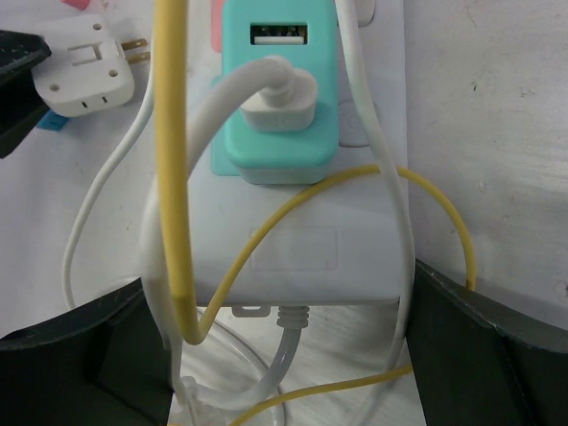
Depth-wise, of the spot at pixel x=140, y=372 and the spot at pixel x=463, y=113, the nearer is the spot at pixel x=140, y=372.
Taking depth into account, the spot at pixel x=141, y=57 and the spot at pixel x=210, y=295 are nine inches apart.
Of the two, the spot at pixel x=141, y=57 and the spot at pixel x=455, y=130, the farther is the spot at pixel x=141, y=57.
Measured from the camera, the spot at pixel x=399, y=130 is five inches away.
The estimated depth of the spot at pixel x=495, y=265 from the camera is five inches.
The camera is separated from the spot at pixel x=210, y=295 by five inches.
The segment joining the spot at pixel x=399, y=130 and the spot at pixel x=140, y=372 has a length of four inches.
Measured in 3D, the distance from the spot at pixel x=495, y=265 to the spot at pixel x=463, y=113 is two inches.
